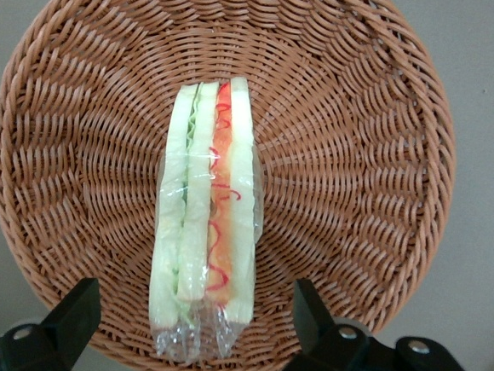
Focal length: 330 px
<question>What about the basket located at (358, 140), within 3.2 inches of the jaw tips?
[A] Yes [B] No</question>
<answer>[B] No</answer>
